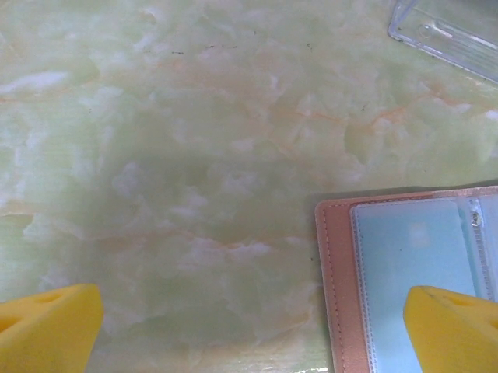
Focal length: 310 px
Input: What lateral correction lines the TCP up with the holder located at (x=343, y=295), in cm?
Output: 4.1 centimeters to the right
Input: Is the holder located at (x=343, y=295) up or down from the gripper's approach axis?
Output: down
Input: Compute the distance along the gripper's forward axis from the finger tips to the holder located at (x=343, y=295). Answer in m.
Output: 0.029 meters
